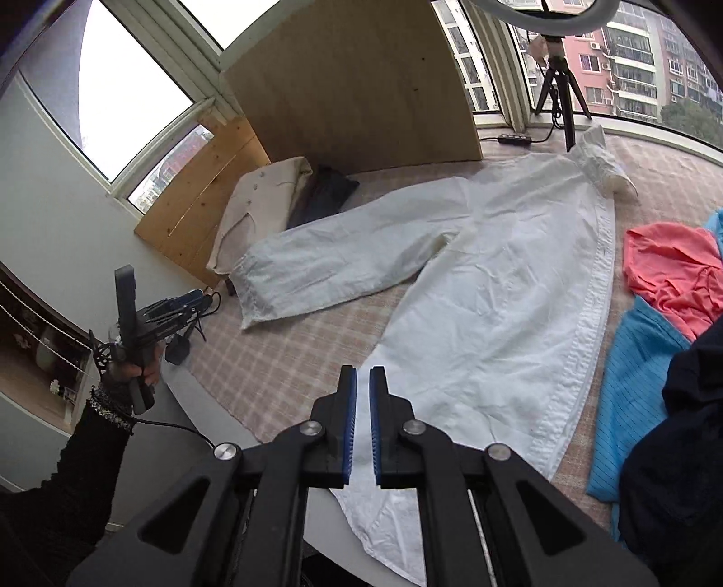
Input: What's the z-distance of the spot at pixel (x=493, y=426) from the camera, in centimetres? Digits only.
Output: 21.1
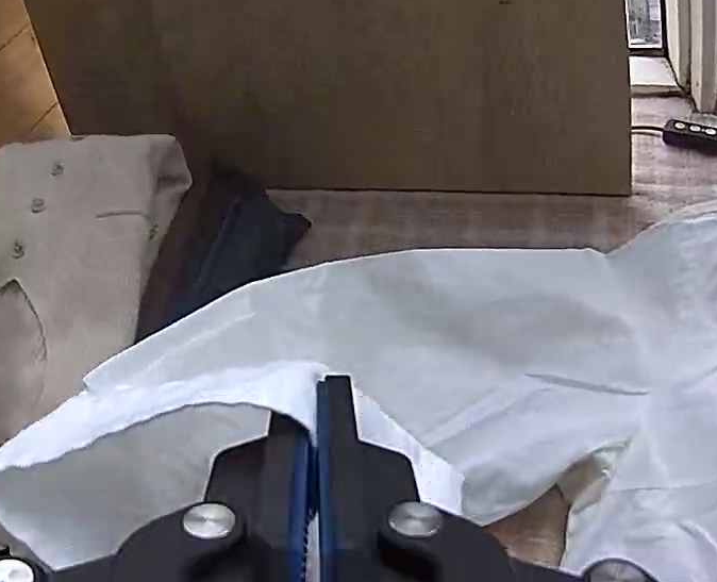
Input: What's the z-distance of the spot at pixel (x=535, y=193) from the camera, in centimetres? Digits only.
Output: 49.2
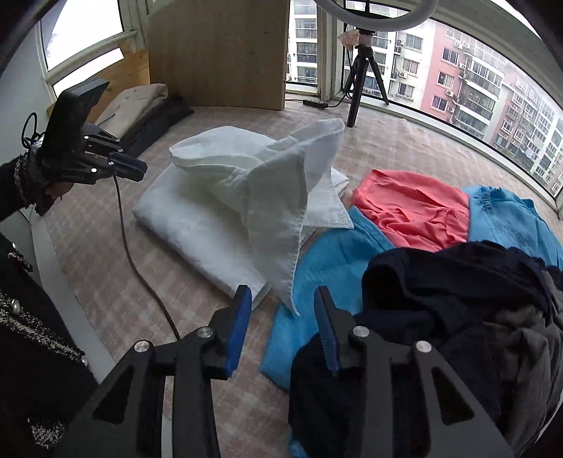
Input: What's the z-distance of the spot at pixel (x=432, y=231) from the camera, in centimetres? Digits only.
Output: 21.3
